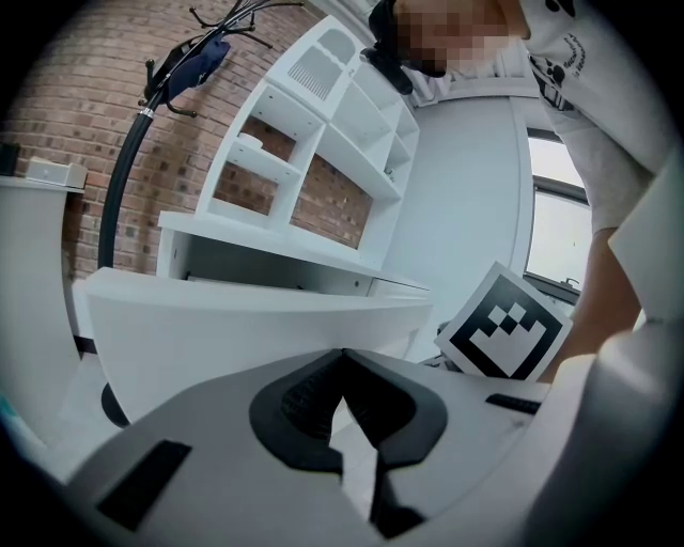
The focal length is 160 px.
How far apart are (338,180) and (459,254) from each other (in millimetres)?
1009

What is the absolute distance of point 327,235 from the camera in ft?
3.647

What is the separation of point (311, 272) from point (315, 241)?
42.9 centimetres

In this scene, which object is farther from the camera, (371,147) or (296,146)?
(371,147)

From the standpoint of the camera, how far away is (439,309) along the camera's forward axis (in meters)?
1.069

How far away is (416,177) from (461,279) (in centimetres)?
97.4

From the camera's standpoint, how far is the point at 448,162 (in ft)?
3.654

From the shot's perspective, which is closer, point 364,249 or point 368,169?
point 368,169

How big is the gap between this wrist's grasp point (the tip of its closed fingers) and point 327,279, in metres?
0.403

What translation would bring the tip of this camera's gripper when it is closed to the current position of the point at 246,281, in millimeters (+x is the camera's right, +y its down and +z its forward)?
(-446, 2, 575)

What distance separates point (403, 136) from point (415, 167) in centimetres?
34.5

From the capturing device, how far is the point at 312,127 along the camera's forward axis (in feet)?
1.832

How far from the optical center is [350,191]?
1.126 metres

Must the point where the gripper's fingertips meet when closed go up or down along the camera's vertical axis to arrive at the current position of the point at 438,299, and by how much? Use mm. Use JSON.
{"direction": "down", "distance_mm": 170}

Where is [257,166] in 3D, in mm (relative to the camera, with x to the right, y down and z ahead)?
(-334, -408, 536)

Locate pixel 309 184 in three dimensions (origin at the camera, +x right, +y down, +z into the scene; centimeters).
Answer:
(-19.4, -51.3, 90.2)

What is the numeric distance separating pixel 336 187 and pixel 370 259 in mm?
560

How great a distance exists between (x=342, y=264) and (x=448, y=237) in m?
1.141

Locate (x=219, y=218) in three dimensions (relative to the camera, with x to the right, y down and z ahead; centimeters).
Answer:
(-37.1, -15.5, 41.5)

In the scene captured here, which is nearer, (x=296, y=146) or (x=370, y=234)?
(x=296, y=146)

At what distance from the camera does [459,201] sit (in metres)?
1.051

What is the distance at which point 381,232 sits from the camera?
1142 mm

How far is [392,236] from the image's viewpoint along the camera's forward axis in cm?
139.1

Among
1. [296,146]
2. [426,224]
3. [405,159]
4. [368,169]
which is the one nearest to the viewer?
[296,146]

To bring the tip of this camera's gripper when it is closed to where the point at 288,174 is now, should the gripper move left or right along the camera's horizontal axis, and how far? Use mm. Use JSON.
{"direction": "left", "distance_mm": 220}

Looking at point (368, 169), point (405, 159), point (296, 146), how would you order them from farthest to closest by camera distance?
point (405, 159)
point (368, 169)
point (296, 146)

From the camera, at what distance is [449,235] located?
1.085m
